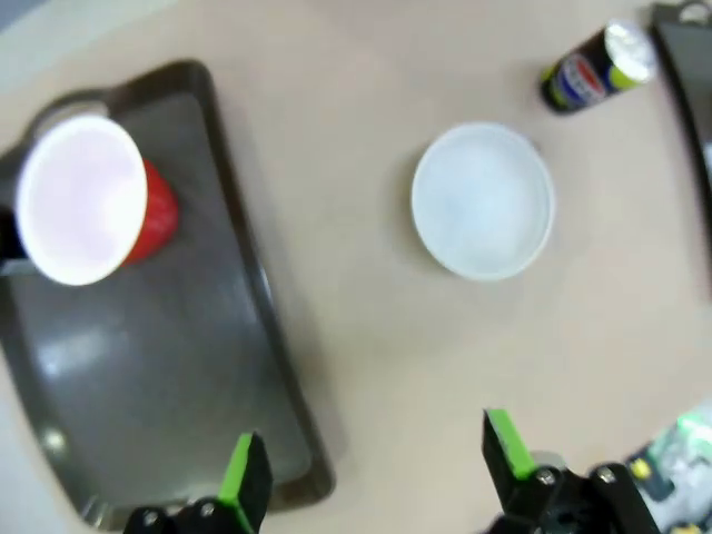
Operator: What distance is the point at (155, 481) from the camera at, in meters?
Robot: About 0.313 meters
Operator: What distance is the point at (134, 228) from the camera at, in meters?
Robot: About 0.208 meters
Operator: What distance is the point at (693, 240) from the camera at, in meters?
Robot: About 0.345 meters
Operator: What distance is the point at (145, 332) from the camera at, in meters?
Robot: About 0.301 meters
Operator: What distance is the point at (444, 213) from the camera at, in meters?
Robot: About 0.308 meters
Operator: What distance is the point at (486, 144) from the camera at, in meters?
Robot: About 0.294 meters
